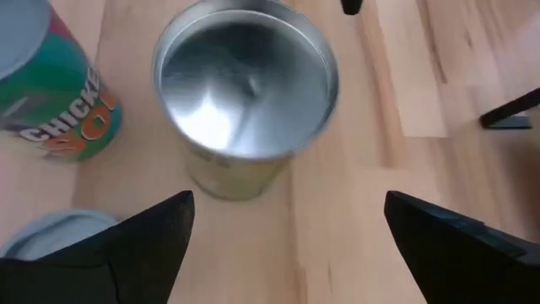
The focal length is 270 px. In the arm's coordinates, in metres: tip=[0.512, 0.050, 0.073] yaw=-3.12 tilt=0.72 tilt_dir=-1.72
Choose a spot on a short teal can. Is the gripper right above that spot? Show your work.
Short teal can: at (51, 232)
Where the gripper would land: (268, 219)
Error right in the image ≈ -0.110 m
Error up in the image ≈ -0.012 m
Image right, in the arm's axes = (cos(yaw), sin(yaw)) = (cos(-3.12), sin(-3.12)) = (-1.000, -0.022)
Image up, in the arm's axes = (-sin(yaw), cos(yaw)) = (0.022, -1.000)
Move = error right · image right + error up · image up = -0.110 · (-1.000, -0.022) + (-0.012) · (0.022, -1.000) = (0.110, 0.014) m
Target = tip + move = (0.512, 0.050) + (0.110, 0.014) = (0.622, 0.064) m
Length of the move = √(0.110² + 0.014²) = 0.111 m
Lined up (within 0.02 m)? 0.111 ≥ 0.02, so no
